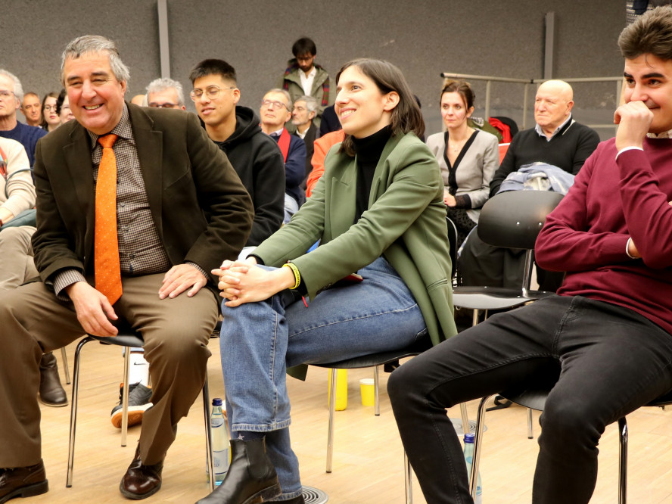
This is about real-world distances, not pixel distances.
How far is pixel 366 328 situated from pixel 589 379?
0.63 meters

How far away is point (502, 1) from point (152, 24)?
421cm

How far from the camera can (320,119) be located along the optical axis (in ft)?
22.4

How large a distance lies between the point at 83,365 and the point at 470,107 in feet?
8.31

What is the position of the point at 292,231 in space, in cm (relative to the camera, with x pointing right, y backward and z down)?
(-13, -222, -6)

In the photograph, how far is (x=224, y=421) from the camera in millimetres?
2412

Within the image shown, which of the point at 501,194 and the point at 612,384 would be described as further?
the point at 501,194

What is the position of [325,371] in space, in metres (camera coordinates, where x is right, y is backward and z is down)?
(-0.05, -3.80, 0.59)

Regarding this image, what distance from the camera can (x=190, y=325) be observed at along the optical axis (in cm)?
215

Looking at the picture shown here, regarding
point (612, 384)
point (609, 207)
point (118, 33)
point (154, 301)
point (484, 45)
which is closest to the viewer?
point (612, 384)

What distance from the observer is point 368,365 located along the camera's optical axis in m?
1.94

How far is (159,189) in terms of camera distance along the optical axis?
2344mm

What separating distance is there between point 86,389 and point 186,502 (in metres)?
1.44

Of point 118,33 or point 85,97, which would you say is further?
point 118,33

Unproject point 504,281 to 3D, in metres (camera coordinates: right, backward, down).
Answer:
(0.81, -3.68, 0.14)

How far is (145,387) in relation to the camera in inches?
122

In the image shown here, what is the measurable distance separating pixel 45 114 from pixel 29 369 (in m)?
3.66

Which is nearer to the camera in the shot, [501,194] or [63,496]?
[63,496]

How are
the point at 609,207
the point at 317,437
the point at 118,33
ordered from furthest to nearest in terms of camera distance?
the point at 118,33 > the point at 317,437 > the point at 609,207

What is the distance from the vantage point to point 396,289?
81.0 inches

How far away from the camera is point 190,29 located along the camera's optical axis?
24.2 ft

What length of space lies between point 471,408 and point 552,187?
1.07 m

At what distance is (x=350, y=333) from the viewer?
194cm
